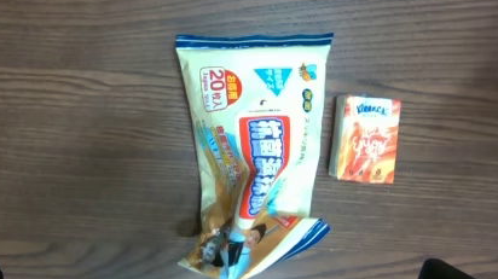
Question: Does the orange packet measure wider than 0.036 m across?
Answer: Yep

Question: How far off is the snack pouch at 253,75 from whoever took this picture (metres)? Round it.
Answer: 0.33 m

